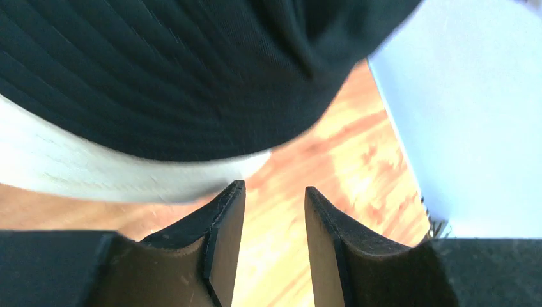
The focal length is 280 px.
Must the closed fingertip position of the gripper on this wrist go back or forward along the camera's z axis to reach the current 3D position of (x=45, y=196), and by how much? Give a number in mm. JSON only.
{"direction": "forward", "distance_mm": 55}

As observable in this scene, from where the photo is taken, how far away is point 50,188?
0.091 meters

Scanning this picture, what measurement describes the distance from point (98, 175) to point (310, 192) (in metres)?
0.086

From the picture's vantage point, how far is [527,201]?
20.30 inches

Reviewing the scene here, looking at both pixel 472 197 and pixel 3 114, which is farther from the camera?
pixel 472 197

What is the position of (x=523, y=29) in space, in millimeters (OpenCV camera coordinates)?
(399, -204, 440)

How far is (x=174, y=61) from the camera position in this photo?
8.7cm

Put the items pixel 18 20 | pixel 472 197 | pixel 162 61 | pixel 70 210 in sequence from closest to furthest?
pixel 18 20
pixel 162 61
pixel 70 210
pixel 472 197

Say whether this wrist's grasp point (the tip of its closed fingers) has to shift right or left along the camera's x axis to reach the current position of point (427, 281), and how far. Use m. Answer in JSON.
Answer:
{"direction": "right", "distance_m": 0.020}

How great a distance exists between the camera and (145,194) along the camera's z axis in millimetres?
119

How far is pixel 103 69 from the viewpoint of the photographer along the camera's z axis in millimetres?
79

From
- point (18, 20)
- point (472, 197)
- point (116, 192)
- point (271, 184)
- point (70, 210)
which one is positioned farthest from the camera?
point (472, 197)

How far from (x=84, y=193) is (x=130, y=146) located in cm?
2.5

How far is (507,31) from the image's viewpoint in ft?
1.486

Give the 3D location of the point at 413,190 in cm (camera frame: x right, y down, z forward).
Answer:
(27.7, 7.0, 55.2)

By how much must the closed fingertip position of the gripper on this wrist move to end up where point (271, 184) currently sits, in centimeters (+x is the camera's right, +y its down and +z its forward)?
(-0.5, 1.6, 18.7)

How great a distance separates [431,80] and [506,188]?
25.5 cm

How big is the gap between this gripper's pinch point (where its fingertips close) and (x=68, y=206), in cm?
17.3

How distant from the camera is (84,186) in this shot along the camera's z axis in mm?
98

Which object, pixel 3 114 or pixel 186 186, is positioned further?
pixel 186 186

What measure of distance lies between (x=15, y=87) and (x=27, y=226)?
7.00 inches

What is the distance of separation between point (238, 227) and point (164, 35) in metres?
0.083

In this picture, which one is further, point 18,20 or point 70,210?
point 70,210

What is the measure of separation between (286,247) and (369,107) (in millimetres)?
312

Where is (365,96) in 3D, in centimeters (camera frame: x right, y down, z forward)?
(16.7, -11.1, 51.1)

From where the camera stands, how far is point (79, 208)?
215 mm

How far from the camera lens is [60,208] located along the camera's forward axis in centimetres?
20.8
